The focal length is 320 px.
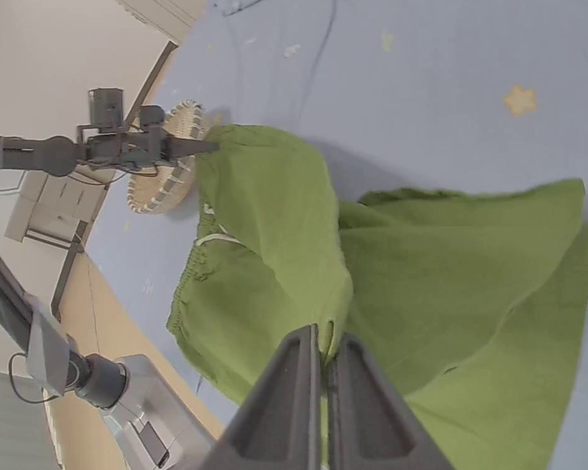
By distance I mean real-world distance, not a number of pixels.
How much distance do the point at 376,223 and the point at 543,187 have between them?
0.150 m

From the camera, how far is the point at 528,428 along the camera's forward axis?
0.194 metres

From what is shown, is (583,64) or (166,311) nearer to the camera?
(583,64)

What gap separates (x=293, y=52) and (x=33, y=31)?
10.975 ft

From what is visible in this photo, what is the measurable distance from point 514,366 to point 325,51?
1.682 feet

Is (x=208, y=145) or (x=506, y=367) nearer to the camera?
(x=506, y=367)

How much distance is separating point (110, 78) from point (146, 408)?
10.746 ft

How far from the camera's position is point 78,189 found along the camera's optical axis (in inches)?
112.76

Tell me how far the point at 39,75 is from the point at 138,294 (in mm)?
3159

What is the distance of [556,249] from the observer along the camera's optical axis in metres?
0.195

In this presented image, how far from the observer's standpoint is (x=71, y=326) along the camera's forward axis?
9.417 ft

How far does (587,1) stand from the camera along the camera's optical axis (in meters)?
0.207

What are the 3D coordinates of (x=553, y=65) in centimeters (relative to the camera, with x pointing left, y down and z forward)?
(-26.2, -15.9, 23.5)

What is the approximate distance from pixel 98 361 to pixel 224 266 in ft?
0.995

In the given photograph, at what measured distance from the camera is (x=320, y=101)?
1.513 ft

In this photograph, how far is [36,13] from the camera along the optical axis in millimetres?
2138

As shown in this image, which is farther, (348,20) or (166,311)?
(166,311)

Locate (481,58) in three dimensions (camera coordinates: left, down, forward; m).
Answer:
(-0.213, -0.192, 0.294)

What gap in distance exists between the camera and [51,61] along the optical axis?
96.44 inches

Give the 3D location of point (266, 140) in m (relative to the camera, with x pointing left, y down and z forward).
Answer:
(0.038, -0.123, 0.417)

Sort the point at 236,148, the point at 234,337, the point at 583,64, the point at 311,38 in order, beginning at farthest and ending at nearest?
the point at 311,38
the point at 236,148
the point at 234,337
the point at 583,64

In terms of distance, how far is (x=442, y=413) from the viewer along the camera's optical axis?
0.238 meters

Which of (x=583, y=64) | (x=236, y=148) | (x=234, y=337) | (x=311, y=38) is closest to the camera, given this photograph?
(x=583, y=64)
